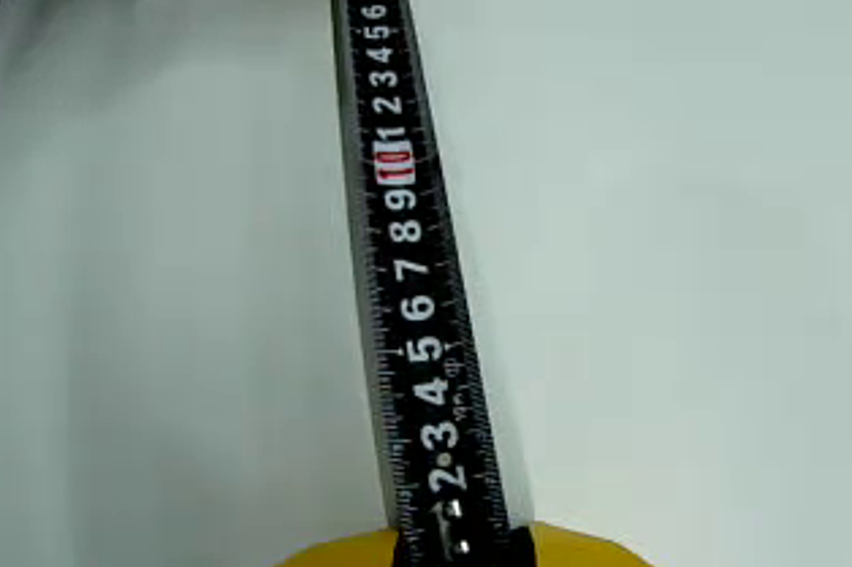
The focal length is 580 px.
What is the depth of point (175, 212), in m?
0.153
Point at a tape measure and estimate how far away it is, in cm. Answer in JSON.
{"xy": [424, 383], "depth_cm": 11.7}
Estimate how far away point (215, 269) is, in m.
0.148
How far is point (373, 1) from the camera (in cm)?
16.5
